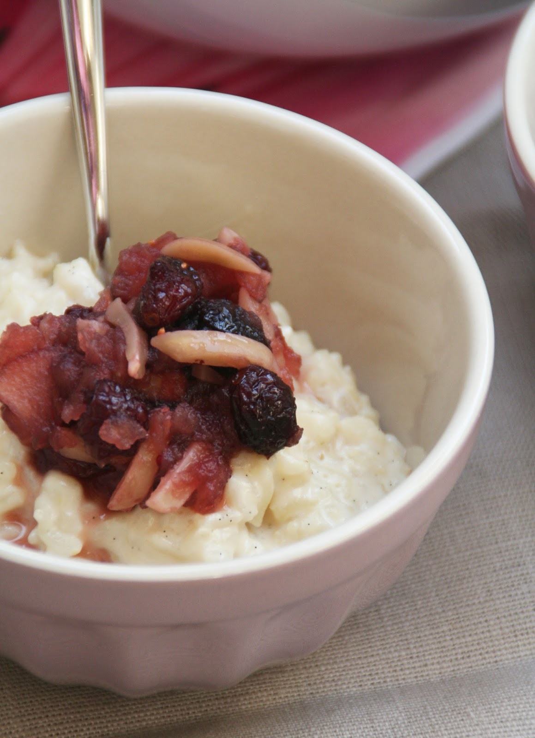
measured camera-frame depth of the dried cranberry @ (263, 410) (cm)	21.1
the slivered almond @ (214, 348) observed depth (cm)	21.6
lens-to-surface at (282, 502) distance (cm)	22.3
